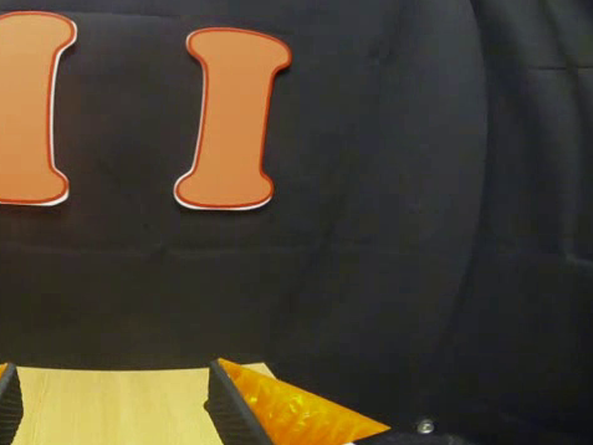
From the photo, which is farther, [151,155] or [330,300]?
[330,300]

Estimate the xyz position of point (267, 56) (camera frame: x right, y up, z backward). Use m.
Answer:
(-0.025, 0.290, -0.585)

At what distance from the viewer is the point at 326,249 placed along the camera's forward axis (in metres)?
0.759

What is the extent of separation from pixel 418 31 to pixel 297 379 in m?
0.839

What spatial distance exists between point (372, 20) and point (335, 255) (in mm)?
503

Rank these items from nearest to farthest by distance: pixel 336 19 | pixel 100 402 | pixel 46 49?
pixel 46 49 < pixel 100 402 < pixel 336 19

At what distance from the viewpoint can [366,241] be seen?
77.2 centimetres

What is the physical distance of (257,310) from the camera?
73.1cm

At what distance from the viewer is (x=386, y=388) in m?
0.829

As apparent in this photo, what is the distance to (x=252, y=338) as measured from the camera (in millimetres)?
755

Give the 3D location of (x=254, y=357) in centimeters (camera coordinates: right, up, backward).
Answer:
(-6.4, -30.7, -77.8)

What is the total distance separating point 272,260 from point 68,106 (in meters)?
0.443

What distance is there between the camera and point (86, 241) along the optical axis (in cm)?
52.9

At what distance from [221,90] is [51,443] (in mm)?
652

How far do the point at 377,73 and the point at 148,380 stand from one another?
0.767 m

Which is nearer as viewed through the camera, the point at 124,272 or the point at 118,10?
the point at 118,10

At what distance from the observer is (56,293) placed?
534 mm

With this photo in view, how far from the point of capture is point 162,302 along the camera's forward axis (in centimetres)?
62.9

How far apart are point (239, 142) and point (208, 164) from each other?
0.063m

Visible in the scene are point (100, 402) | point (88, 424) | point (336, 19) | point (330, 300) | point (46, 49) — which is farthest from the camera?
point (330, 300)

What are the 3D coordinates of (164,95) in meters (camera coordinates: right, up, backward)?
(-0.177, 0.207, -0.519)

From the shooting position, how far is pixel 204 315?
679mm

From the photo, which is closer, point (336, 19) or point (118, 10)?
point (118, 10)
